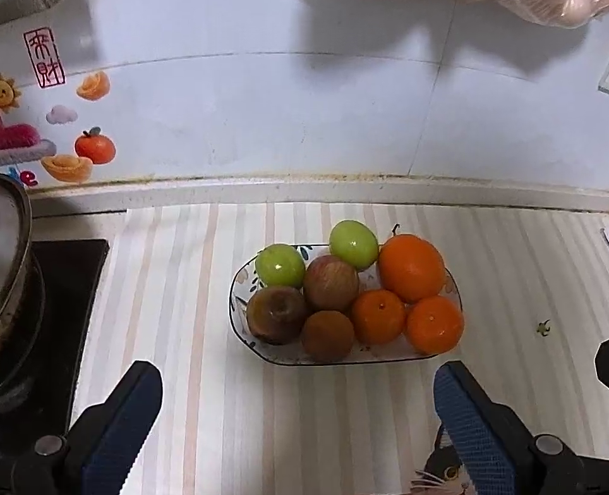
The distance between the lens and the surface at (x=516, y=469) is 64mm.
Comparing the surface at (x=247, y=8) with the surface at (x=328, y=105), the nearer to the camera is the surface at (x=247, y=8).
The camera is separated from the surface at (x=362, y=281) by 475mm.
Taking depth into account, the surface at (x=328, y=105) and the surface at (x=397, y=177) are 160mm apart.
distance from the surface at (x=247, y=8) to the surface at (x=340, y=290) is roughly 311mm
